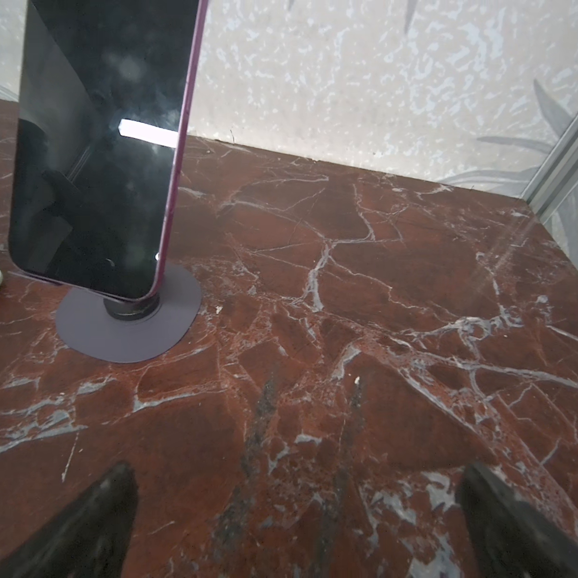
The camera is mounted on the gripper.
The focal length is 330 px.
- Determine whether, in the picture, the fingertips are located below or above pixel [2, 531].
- Above
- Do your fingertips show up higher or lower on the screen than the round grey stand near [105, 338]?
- Lower
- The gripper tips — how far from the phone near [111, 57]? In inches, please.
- Roughly 6.6 inches
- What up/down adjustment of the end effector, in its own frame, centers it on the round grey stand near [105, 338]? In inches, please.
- 1.0 inches down
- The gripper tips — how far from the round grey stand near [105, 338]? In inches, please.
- Roughly 6.1 inches
